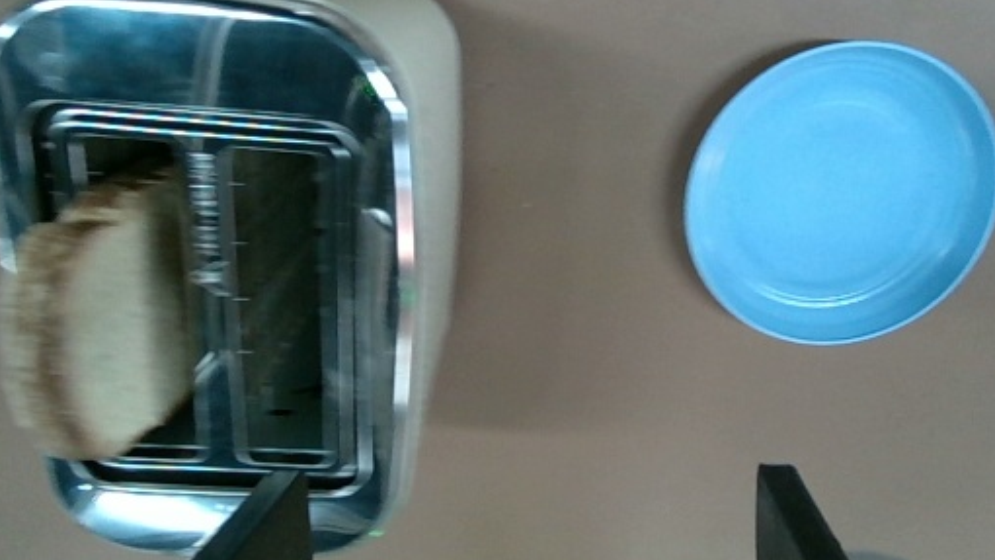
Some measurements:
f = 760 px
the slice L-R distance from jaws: 16 cm to the left
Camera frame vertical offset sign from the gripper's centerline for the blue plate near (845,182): up
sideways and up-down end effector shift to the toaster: 9 cm to the left, then 9 cm up
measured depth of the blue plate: 48 cm
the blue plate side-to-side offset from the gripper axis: 17 cm to the right
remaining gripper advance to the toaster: 11 cm
